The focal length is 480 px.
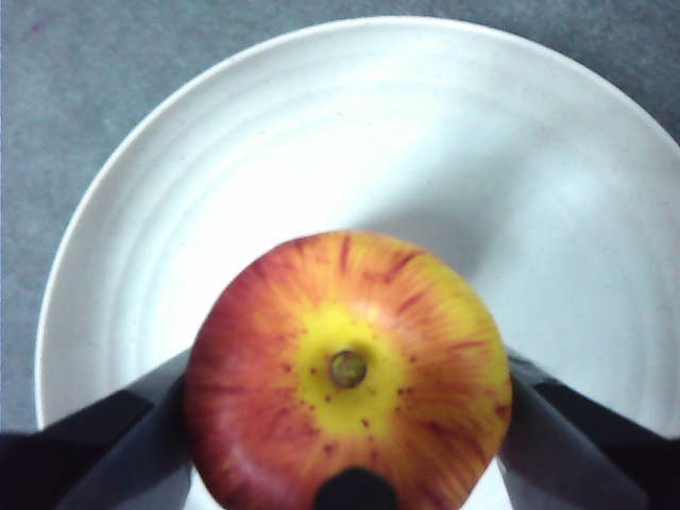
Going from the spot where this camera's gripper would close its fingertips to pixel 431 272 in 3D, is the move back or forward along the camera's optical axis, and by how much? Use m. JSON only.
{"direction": "back", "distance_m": 0.039}

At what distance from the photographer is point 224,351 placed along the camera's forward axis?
8.9 cm

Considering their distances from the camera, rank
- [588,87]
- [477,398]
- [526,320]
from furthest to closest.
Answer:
[526,320]
[588,87]
[477,398]

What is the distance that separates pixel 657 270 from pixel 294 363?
0.120 metres

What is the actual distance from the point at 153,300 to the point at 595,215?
5.60 inches

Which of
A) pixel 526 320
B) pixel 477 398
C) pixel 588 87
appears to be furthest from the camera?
pixel 526 320

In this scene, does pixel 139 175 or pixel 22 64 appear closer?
pixel 139 175

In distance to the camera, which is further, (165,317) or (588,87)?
(165,317)

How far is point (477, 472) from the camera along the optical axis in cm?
8.7

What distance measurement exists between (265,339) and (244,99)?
81 millimetres

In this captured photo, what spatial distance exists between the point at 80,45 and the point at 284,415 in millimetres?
149

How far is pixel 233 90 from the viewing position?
137mm

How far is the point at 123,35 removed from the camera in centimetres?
16.2

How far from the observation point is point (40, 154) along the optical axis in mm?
162

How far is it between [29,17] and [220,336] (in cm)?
14.7

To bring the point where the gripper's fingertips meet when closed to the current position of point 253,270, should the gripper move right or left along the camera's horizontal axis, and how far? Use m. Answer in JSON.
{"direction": "left", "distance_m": 0.019}

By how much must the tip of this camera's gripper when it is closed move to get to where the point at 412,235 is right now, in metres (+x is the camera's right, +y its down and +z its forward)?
(0.021, -0.032, 0.024)

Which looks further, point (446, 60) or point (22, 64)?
point (22, 64)

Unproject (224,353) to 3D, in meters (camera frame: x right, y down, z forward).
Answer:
(-0.023, 0.019, 0.089)

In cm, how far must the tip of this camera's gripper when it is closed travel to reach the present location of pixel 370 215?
4.6

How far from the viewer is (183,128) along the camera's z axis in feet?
0.455

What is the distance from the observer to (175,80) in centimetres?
16.1

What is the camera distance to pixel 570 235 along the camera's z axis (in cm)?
15.2

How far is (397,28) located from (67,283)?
0.121m

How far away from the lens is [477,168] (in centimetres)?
15.3

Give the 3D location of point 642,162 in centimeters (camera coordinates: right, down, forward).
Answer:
(8.3, -2.6, 13.6)

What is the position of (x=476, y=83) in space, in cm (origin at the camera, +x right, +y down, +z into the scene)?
(3.7, -5.0, 14.0)
